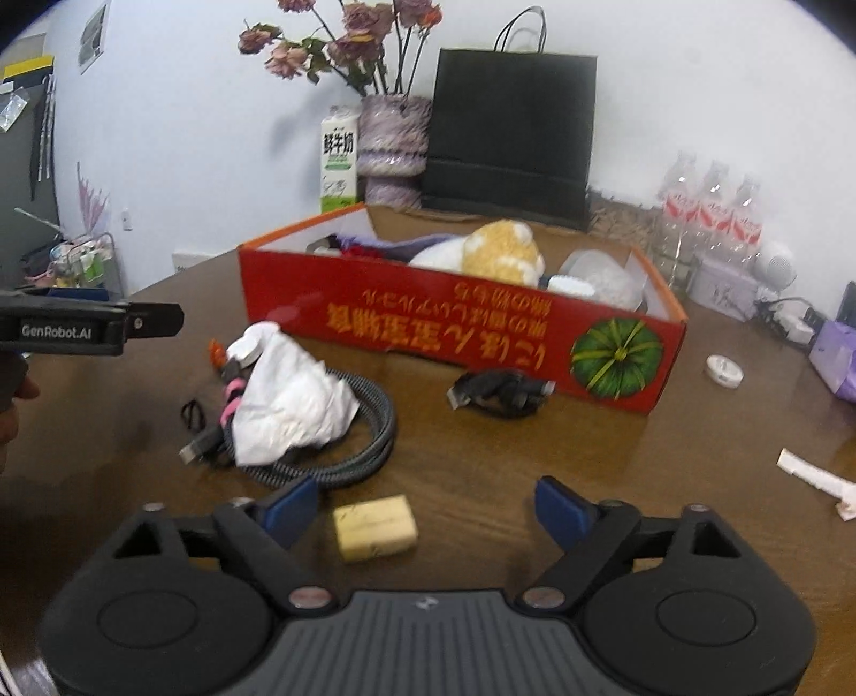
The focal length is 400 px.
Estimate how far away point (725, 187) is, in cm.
44.9
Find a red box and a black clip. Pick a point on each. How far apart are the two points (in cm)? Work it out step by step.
Red box: pixel (460, 327), depth ~ 25.1 cm
Black clip: pixel (501, 391), depth ~ 24.2 cm
Offset across the image ~ 4.7 cm
Depth offset = 25.1 - 24.2 = 0.9 cm
Distance = sqrt(offset across the image**2 + depth offset**2) = sqrt(4.7**2 + 0.9**2) = 4.8 cm
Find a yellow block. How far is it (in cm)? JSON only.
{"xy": [376, 526], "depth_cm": 15.2}
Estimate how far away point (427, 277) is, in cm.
23.8
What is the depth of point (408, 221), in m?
0.448
